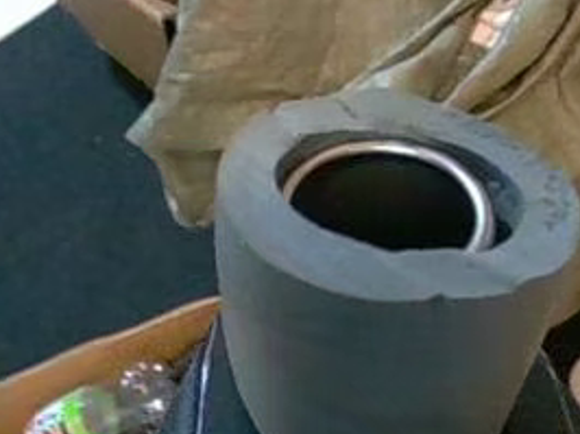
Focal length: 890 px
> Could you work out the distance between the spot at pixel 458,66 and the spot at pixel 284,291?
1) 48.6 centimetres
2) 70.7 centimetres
2)
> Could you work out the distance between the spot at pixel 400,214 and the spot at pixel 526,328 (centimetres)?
1.5 centimetres
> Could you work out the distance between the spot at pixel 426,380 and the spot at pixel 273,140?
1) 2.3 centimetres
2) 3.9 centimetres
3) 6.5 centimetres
1)
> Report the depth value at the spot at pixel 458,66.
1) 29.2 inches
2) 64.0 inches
1)
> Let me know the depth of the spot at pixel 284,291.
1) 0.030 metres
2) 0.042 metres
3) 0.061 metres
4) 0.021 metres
3)
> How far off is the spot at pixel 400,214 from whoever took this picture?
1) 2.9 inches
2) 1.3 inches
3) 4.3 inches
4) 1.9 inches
1)
